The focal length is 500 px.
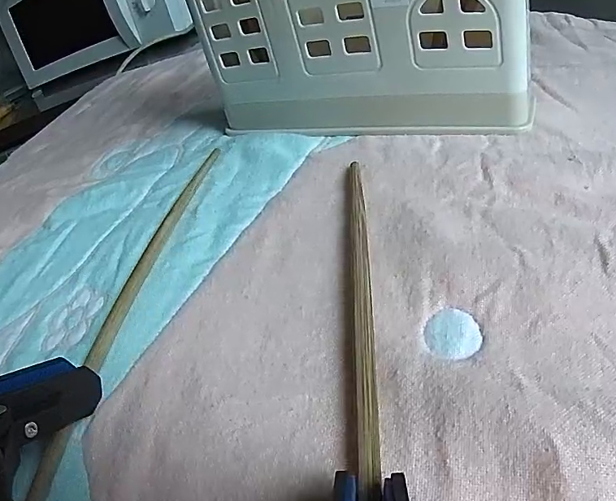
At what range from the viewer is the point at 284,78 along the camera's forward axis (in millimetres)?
280

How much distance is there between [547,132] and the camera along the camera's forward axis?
240 millimetres

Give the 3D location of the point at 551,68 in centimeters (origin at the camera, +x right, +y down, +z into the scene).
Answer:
(16.8, -14.0, 31.6)

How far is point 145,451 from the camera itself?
148 mm

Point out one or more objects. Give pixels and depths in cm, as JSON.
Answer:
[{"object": "holder", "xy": [364, 6], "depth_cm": 23.2}]

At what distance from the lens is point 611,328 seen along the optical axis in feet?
0.451

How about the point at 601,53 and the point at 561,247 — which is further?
the point at 601,53

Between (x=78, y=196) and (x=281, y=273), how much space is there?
7.93 inches

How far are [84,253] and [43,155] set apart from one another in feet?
0.847

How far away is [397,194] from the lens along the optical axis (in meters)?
0.221

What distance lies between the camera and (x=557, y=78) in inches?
11.84

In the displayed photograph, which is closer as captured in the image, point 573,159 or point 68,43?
point 573,159

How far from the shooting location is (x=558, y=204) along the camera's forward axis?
0.191 meters

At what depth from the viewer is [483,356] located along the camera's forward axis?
14.2 centimetres

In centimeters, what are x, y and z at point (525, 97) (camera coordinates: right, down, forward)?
(11.1, -8.6, 24.1)

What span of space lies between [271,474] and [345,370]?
0.040 metres

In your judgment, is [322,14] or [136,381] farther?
[322,14]

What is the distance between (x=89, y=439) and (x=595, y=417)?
16.5 centimetres
